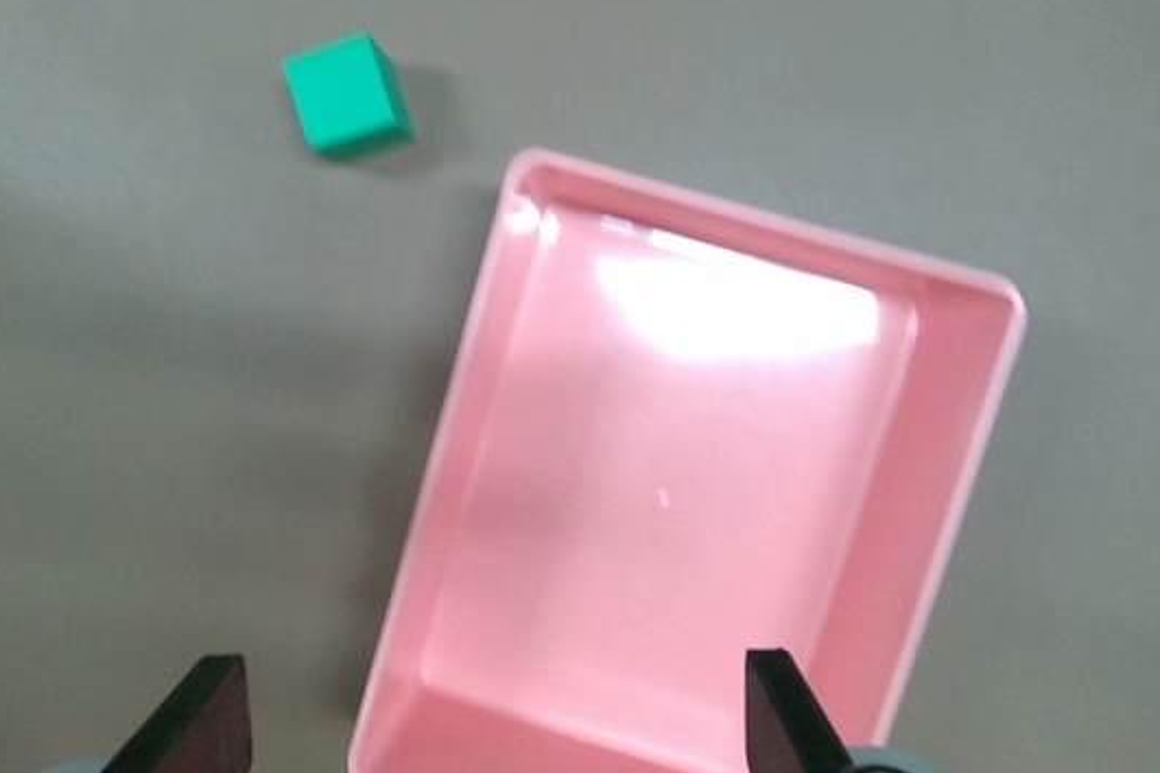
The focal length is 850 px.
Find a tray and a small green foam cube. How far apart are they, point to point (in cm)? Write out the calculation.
Tray: pixel (953, 488), depth ~ 38.9 cm
Small green foam cube: pixel (348, 94), depth ~ 44.1 cm
Offset in the image plane ~ 35.3 cm
Depth offset = 44.1 - 38.9 = 5.2 cm
Straight-line distance = sqrt(offset in the image plane**2 + depth offset**2) = sqrt(35.3**2 + 5.2**2) = 35.7 cm
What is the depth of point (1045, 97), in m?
0.459
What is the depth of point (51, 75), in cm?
50.6
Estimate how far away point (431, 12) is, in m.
0.485
